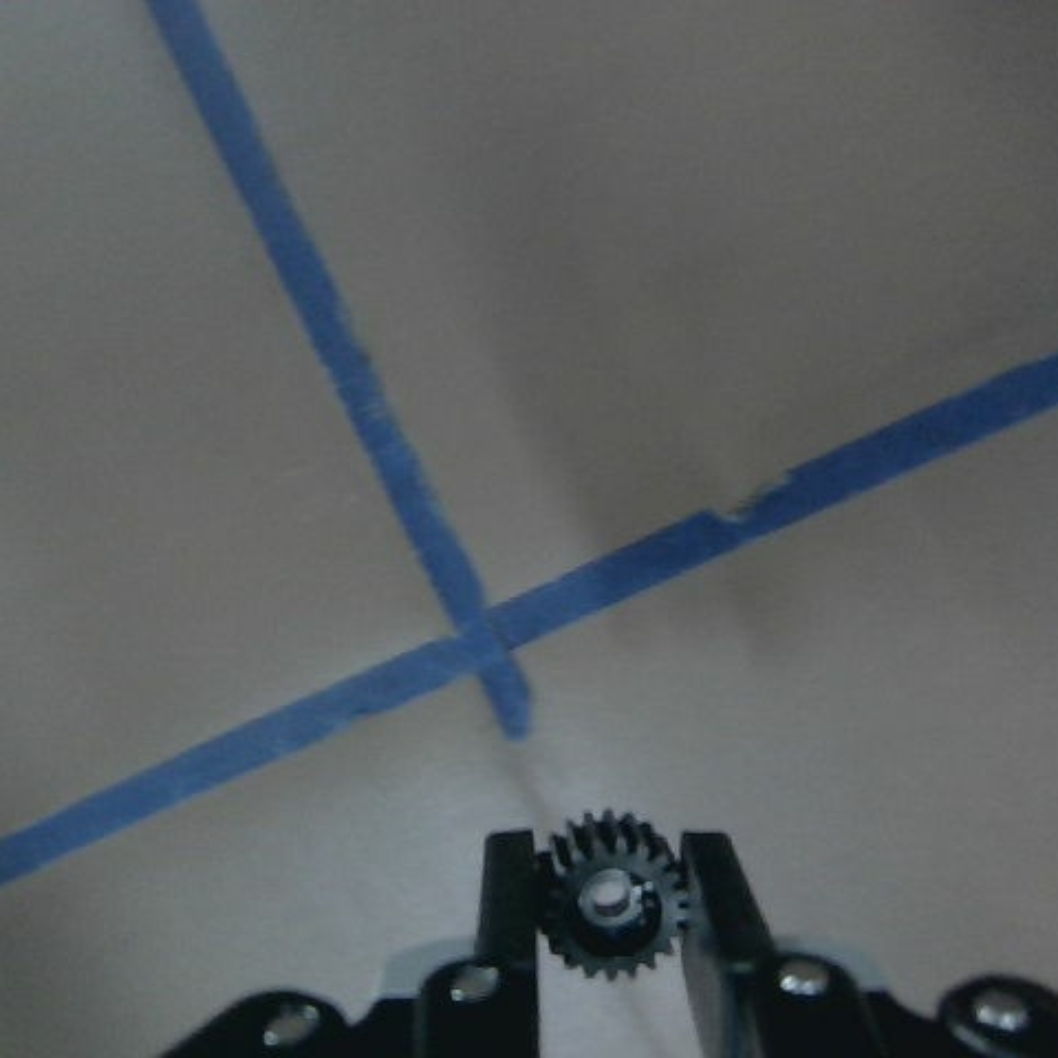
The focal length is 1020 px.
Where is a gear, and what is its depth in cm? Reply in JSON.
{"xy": [618, 902], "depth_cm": 15.0}
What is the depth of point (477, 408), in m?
0.211
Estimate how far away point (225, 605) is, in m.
0.223
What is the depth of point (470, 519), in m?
0.213
